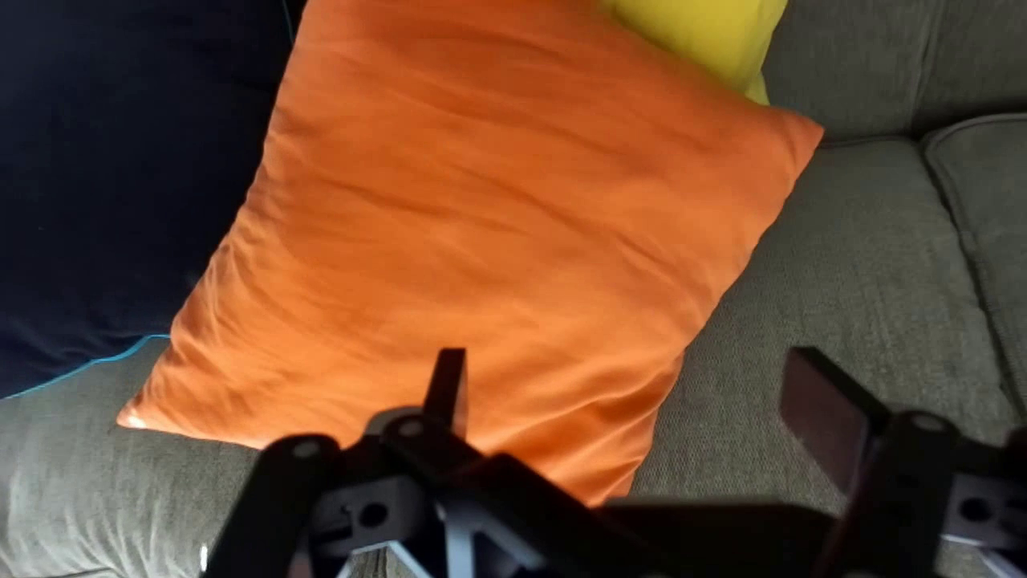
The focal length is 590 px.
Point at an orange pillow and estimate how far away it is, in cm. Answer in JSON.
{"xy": [522, 185], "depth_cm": 34.1}
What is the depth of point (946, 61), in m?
0.594
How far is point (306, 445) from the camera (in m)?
0.106
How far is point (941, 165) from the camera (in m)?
0.594
